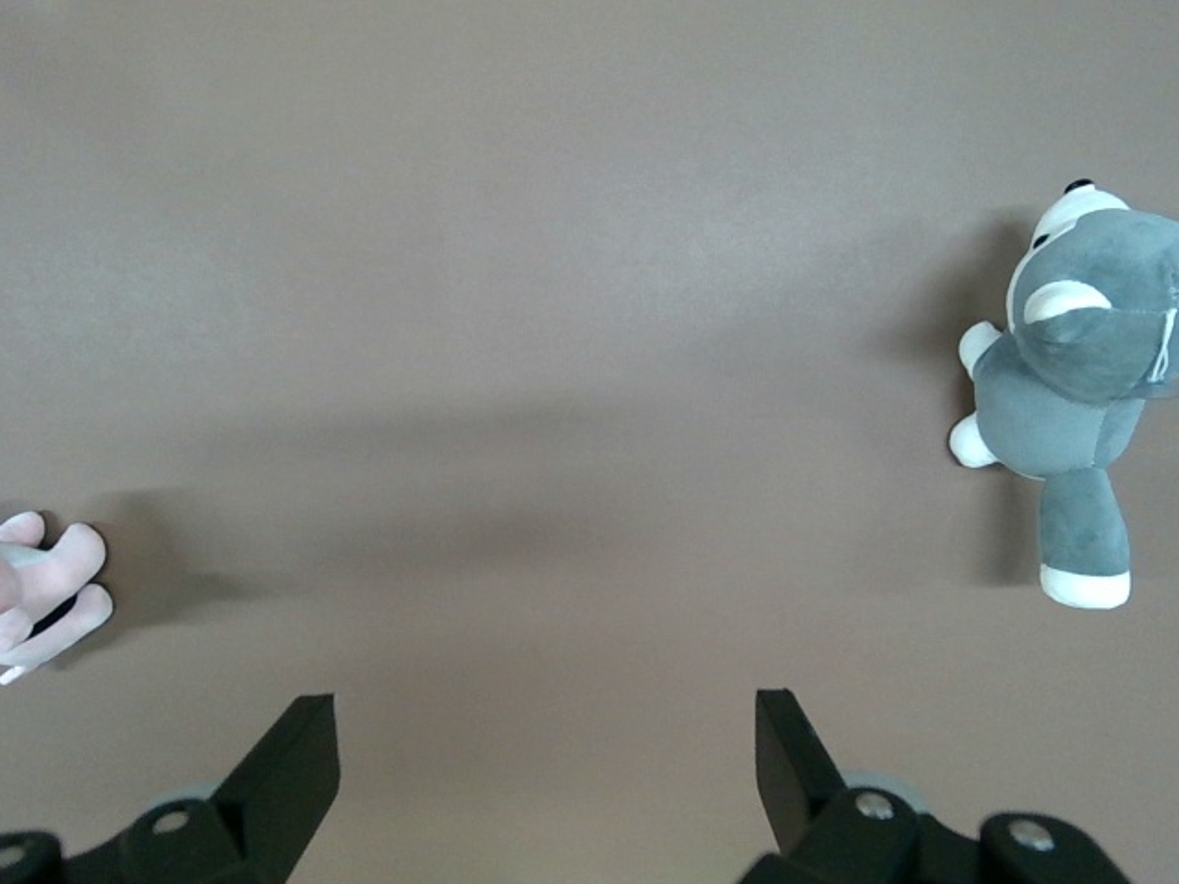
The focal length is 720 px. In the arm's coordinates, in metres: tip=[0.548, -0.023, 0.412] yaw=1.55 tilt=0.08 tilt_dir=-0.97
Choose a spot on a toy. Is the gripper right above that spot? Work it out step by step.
Toy: at (1065, 378)
Spot straight below the gripper: (607, 435)
Gap right in the picture ≈ 0.284 m
Gap up in the picture ≈ 0.052 m
Picture right, in the arm's axes = (cos(yaw), sin(yaw)) = (cos(1.55), sin(1.55)) = (0.021, 1.000)
Picture up, in the arm's axes = (-sin(yaw), cos(yaw)) = (-1.000, 0.021)
Move = gap right · picture right + gap up · picture up = 0.284 · (0.021, 1.000) + 0.052 · (-1.000, 0.021) = (-0.046, 0.285) m
Target = tip + move = (0.548, -0.023) + (-0.046, 0.285) = (0.502, 0.262) m
Length of the move = √((-0.046)² + 0.285²) = 0.289 m
Lined up (within 0.02 m)? 0.289 ≥ 0.02, so no
